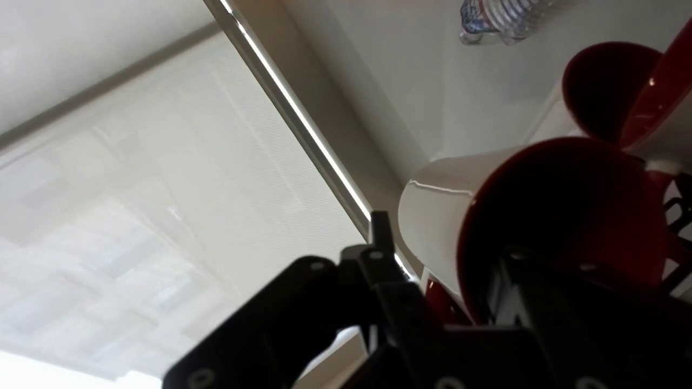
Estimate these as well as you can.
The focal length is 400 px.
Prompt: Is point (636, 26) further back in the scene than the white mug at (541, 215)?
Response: yep

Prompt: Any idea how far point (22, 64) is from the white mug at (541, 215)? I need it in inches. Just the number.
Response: 47.2

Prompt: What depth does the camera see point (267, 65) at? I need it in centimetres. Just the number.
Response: 106.4

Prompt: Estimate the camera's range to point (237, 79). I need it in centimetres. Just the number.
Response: 108.4

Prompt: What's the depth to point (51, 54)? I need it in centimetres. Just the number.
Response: 96.4

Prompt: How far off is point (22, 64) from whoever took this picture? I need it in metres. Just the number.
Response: 0.949

